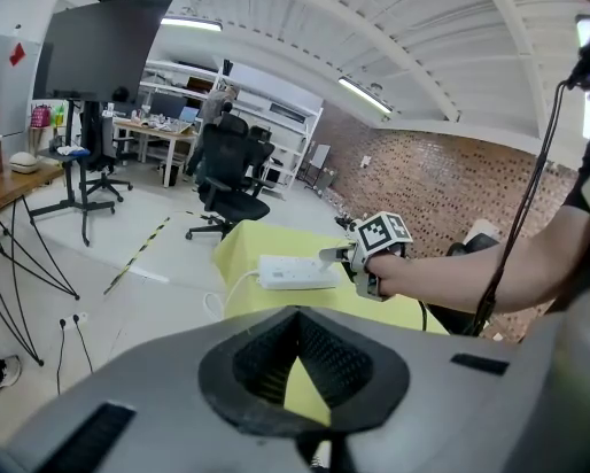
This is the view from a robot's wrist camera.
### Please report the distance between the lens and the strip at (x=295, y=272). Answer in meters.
0.416

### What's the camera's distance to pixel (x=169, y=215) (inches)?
63.0

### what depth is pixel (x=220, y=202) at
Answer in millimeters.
1282

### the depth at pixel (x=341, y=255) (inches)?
14.6

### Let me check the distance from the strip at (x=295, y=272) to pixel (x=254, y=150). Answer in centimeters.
203.4

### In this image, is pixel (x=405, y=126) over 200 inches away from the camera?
no

